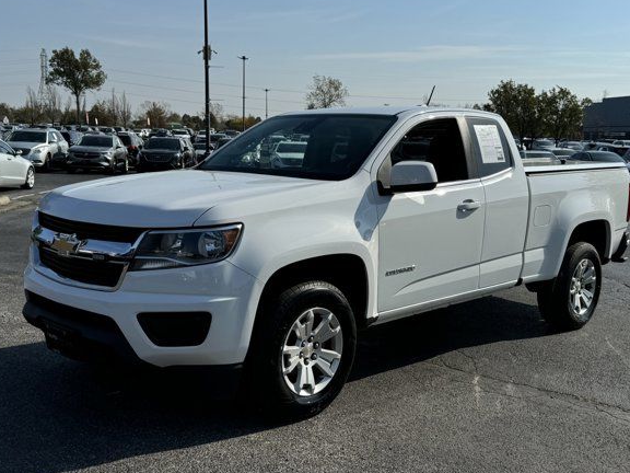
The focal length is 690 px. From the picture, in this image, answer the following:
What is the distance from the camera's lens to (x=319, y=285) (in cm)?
402

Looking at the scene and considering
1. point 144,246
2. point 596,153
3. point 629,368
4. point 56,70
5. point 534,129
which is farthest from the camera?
point 56,70

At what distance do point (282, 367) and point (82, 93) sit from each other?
60.7 meters

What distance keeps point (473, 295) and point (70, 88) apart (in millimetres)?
59254

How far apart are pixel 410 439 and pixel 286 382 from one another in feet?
2.53

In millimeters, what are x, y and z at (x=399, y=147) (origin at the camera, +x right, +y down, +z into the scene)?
(602, -633, 4879)

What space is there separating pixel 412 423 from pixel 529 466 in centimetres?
75

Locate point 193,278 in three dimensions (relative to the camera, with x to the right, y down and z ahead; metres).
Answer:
(-0.62, 0.22, 3.52)

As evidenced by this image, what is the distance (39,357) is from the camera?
507 cm

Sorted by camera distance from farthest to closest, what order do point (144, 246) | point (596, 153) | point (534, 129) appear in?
point (534, 129) > point (596, 153) > point (144, 246)

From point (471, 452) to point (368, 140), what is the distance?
2.10 metres

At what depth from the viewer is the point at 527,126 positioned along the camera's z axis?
155 ft

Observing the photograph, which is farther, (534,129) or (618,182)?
(534,129)

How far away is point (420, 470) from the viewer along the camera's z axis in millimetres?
3528

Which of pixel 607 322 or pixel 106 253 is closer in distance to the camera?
pixel 106 253

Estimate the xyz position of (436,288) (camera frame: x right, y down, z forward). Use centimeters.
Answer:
(85, 36, 482)

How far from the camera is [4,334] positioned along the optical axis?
5.59m

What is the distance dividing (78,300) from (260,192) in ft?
3.79

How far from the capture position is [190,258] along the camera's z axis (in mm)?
3554

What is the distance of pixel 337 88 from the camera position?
233ft

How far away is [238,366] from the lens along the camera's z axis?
368 cm

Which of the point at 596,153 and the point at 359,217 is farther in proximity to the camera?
the point at 596,153

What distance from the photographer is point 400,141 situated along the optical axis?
482 cm
